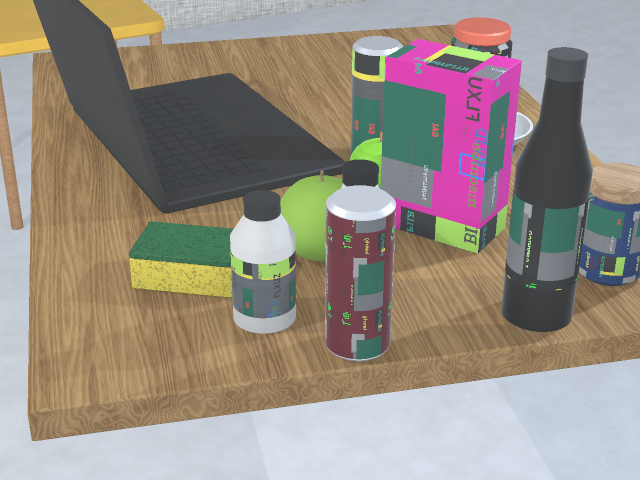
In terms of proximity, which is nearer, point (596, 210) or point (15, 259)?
point (596, 210)

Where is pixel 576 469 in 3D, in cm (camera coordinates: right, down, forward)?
(43.9, 39.3, 185.2)

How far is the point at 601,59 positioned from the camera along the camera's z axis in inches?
143.90

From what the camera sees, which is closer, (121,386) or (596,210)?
(121,386)

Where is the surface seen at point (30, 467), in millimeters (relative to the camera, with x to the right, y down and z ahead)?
(-496, 390, 1851)

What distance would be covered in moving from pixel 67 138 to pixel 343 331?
1.756 ft

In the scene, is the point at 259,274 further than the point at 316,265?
No

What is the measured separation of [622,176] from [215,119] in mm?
510

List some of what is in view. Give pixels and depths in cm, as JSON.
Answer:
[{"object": "sponge", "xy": [182, 259], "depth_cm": 92.9}, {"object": "box", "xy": [449, 141], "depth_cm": 97.7}]

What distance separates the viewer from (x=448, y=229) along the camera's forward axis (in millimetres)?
1018

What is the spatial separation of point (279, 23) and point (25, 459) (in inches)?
96.29

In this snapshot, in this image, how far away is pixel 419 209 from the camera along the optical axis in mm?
1027

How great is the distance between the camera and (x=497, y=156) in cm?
98.5

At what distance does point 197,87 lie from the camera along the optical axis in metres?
1.349

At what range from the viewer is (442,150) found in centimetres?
98.5

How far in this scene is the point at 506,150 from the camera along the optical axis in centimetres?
100.0

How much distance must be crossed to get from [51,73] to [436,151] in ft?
2.128

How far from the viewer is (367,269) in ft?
2.673
